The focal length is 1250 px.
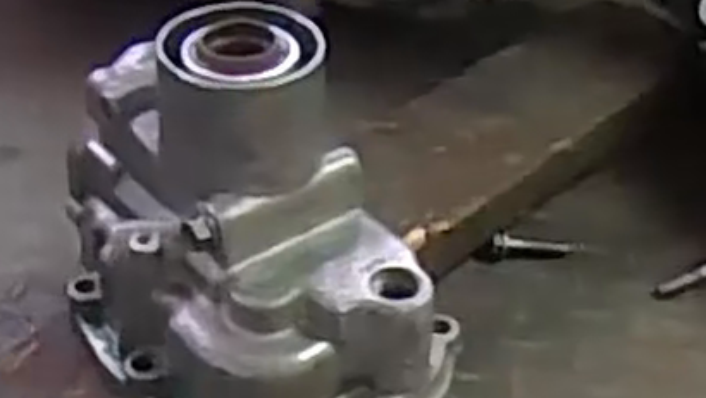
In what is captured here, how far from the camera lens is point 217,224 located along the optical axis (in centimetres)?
47.2

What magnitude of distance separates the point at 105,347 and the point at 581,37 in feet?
1.135

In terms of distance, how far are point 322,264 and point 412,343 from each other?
0.045m

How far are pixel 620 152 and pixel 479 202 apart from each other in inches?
5.38

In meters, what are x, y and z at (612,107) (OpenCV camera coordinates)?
(0.146, -0.052, 0.720)

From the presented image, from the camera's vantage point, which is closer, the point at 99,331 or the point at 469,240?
the point at 99,331

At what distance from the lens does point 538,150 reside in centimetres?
68.5

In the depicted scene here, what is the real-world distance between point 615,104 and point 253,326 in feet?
1.073

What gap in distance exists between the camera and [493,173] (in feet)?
2.144

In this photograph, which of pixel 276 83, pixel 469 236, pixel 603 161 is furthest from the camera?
pixel 603 161

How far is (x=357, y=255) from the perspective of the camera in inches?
19.23

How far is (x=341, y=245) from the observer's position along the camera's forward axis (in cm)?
49.2

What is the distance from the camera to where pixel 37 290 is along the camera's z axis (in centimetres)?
63.9

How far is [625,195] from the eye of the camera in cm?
71.1

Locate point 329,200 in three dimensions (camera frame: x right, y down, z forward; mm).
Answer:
(-9, 1, 495)

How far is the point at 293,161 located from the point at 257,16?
60mm

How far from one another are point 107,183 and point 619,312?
0.278 metres

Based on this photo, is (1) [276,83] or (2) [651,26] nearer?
(1) [276,83]

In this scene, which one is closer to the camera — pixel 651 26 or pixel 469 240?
pixel 469 240

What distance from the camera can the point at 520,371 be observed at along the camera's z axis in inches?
23.71

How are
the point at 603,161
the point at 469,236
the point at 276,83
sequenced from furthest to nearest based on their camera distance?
the point at 603,161
the point at 469,236
the point at 276,83

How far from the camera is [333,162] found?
1.629 feet

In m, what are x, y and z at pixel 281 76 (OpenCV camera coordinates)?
(-0.027, -0.045, 0.463)
